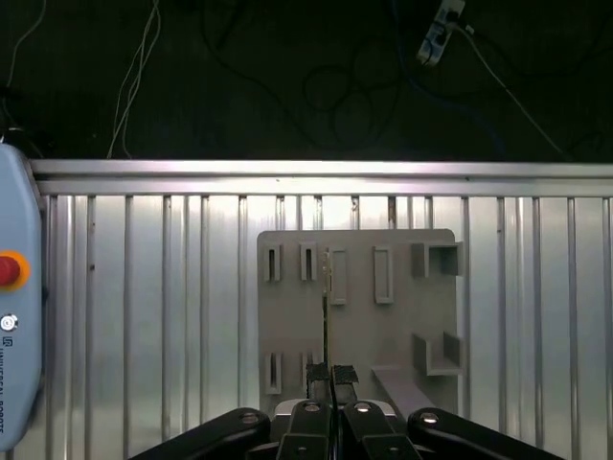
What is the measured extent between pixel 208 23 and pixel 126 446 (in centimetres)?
126.7

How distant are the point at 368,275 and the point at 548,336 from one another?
21.0cm

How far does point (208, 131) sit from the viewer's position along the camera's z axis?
1.230 meters

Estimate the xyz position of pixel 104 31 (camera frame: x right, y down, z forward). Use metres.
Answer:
(-0.665, -0.680, 1.247)

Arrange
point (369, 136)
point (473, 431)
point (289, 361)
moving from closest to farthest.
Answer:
point (473, 431) < point (289, 361) < point (369, 136)

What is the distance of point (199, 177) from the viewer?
40.4 centimetres

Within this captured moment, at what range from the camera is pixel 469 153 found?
125.5cm

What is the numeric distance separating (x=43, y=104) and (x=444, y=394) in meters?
1.432

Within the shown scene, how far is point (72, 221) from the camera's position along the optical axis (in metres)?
0.396

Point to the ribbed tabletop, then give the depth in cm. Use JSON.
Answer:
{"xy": [144, 307], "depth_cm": 39.5}

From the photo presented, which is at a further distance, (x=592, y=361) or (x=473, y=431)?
(x=592, y=361)

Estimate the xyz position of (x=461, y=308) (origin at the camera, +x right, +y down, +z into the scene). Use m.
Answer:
(0.168, 0.078, 0.406)

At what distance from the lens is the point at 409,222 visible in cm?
40.7

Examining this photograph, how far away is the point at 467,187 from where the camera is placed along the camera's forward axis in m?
0.410

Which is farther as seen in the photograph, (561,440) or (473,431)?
(561,440)

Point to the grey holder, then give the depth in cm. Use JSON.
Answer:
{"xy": [363, 288], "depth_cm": 39.4}

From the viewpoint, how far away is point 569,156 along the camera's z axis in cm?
126.5

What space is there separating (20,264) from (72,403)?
0.154m

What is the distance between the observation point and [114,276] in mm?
395
